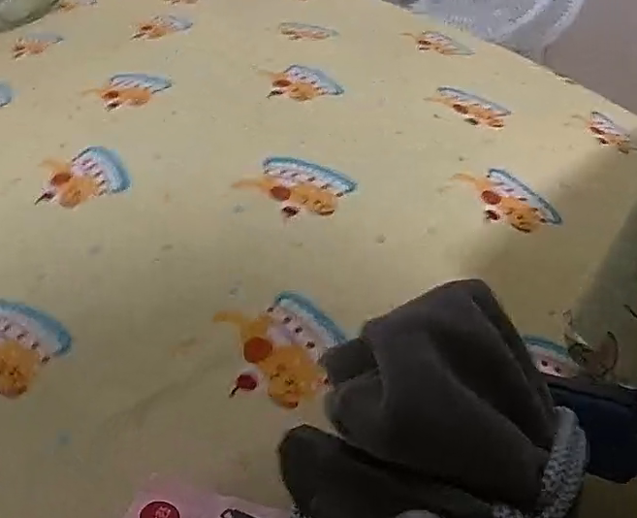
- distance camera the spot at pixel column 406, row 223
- 8.1 in.
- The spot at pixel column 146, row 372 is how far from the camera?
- 6.0 in.
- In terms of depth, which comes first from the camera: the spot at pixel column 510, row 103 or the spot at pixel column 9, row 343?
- The spot at pixel column 9, row 343.
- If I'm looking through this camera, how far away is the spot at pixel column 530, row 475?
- 3.7 in.
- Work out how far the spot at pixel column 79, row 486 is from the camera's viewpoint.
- 4.9 in.
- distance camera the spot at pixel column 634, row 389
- 4.5 in.
